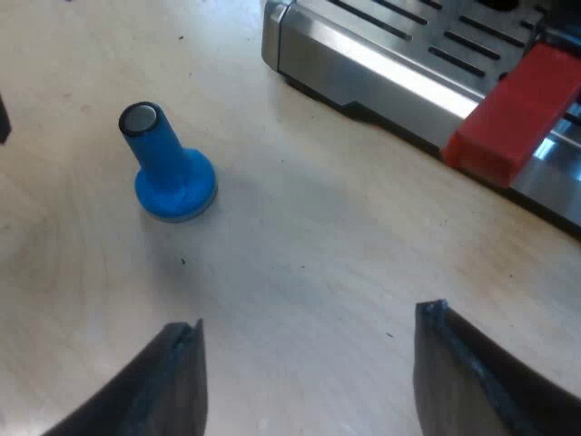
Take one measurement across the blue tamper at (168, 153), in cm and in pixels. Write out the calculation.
Physical span ≈ 7.4 cm
Edge pixels: (155, 103), (185, 219)
Apparent span = √((185 - 155)² + (219 - 103)²) = 120 px
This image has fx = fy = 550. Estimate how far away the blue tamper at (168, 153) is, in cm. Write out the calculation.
Depth = focal length × physical span / apparent span = 550 × 7.4 / 120 = 33.9 cm
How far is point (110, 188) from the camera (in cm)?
37.0
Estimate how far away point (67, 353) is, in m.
0.316
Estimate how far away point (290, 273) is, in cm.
32.5
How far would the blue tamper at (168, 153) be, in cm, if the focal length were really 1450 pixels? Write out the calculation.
Depth = focal length × physical span / apparent span = 1450 × 7.4 / 120 = 89.4 cm
